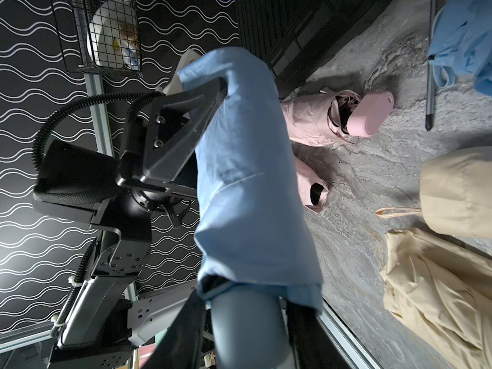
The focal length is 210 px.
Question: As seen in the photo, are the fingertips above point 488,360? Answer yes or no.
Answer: yes

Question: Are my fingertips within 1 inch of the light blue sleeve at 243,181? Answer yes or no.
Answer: no

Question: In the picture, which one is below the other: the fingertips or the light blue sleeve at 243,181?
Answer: the fingertips

